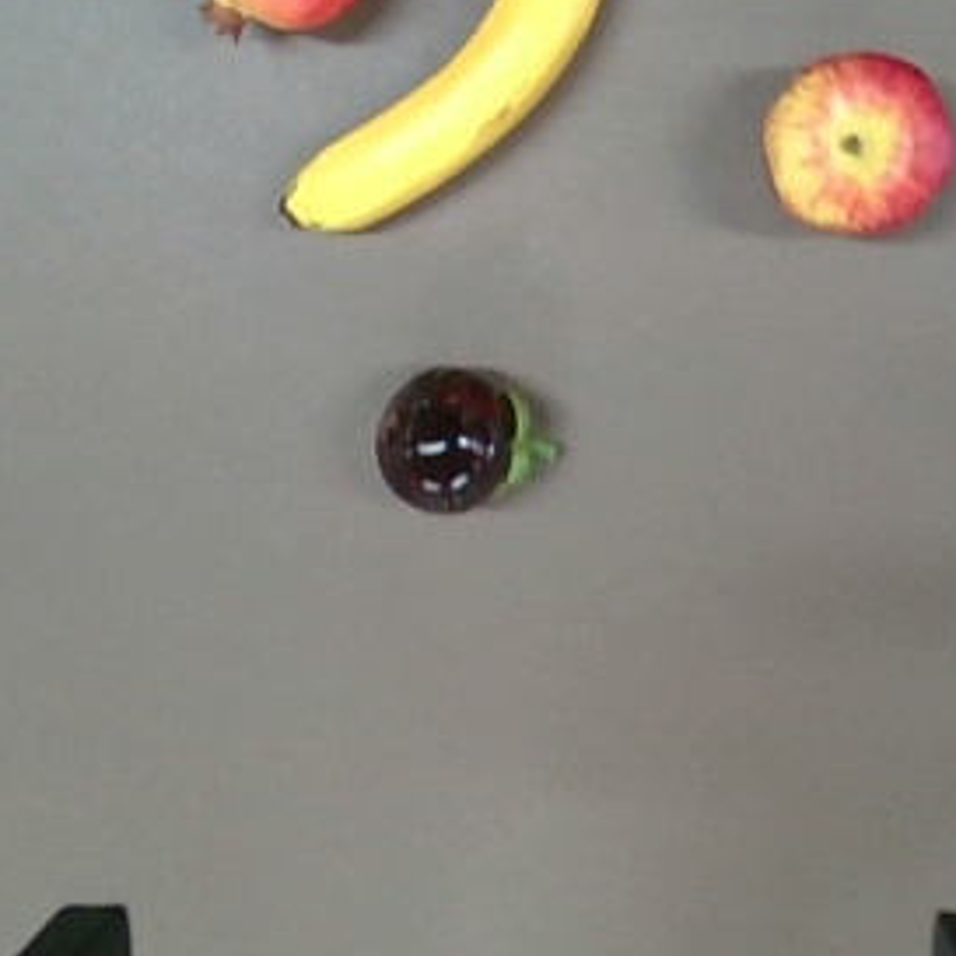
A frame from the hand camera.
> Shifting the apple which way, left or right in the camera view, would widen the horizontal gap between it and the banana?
Right.
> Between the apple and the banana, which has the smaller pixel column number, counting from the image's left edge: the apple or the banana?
The banana.
